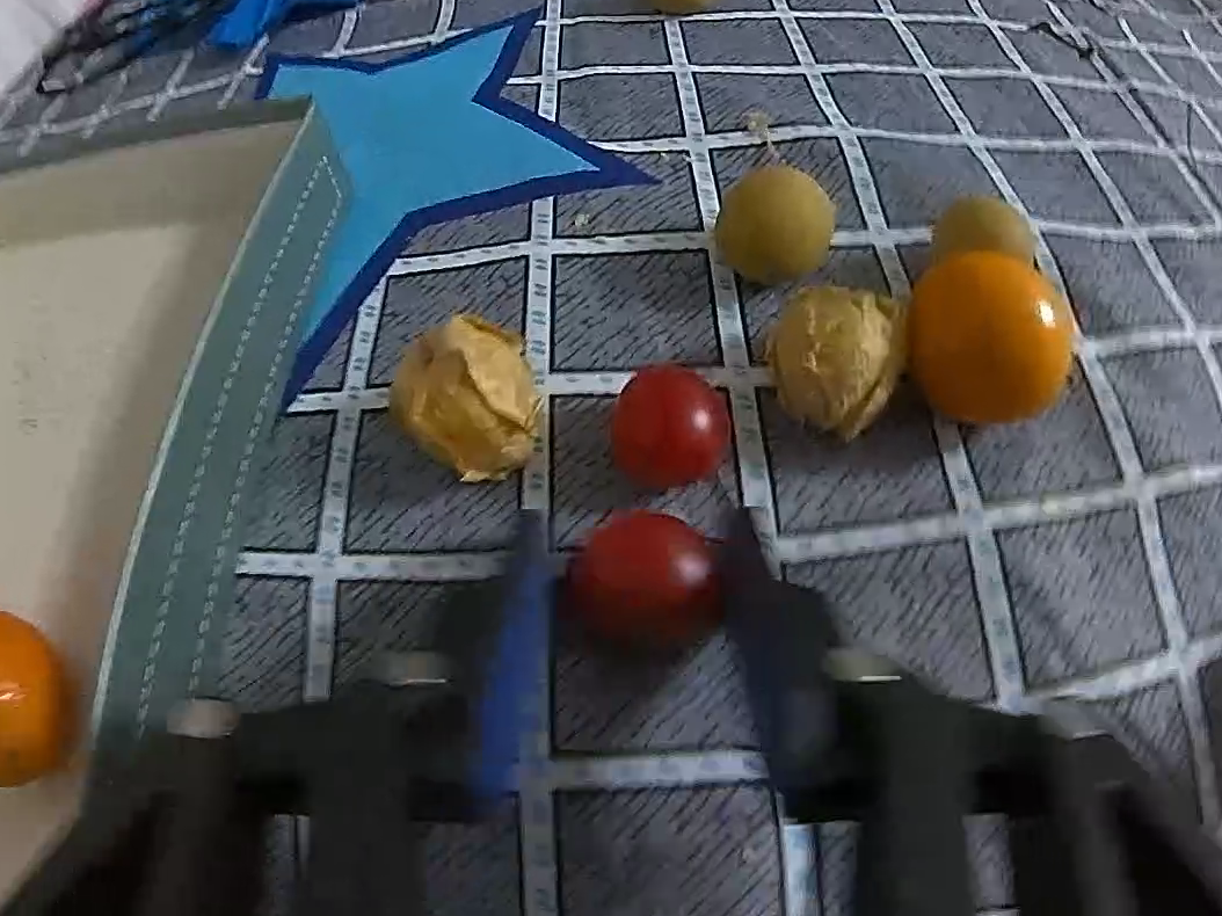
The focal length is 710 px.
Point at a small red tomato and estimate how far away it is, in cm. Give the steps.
Pixel: (671, 429)
Opposite edges: (670, 365), (670, 487)
Size in pixels = 487 - 365 = 122 px
Actual size ≈ 2.2 cm
Depth = focal length * actual size / size in pixels = 710 * 2.2 / 122 = 12.8 cm
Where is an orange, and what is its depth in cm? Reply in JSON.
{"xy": [987, 329], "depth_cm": 12.1}
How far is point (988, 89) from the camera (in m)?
0.21
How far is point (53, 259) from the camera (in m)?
0.18
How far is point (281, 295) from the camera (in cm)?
14.8
